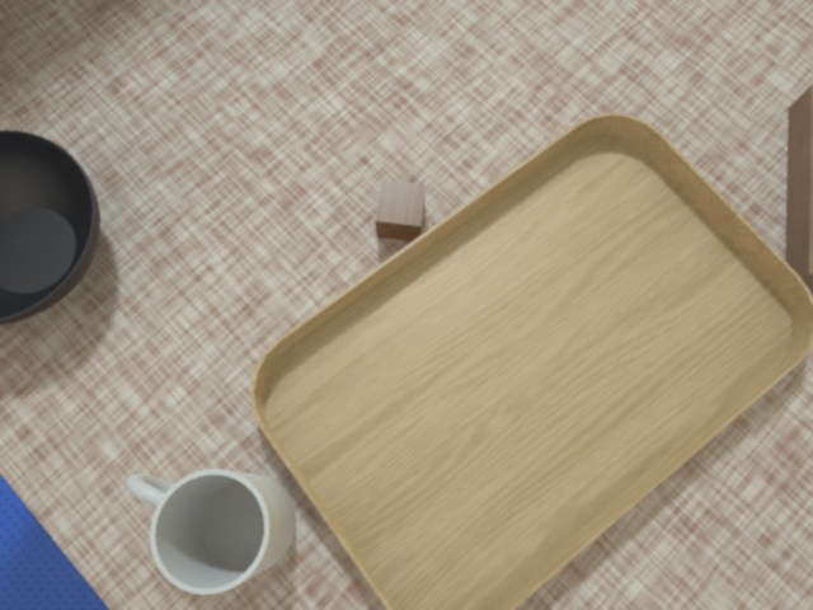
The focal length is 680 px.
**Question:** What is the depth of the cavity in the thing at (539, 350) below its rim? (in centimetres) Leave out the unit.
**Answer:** 3.0

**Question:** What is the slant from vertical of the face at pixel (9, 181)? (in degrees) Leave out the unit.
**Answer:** 45

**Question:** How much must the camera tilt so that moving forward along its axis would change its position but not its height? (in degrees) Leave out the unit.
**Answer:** 74

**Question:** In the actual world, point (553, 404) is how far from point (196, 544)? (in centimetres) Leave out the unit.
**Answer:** 26.9

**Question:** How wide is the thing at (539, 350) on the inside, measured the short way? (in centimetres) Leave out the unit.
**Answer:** 23.6

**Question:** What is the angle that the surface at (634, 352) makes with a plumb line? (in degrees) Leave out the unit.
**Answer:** 90

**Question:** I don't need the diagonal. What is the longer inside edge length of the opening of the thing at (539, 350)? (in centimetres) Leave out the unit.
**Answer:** 37.3

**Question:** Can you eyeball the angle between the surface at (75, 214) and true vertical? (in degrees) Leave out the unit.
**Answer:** 51

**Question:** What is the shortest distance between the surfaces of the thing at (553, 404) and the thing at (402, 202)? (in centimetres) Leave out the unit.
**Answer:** 0.5

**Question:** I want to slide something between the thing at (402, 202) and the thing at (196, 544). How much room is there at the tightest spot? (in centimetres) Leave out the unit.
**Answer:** 20.1

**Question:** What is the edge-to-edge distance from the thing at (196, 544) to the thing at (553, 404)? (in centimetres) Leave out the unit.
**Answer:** 1.4

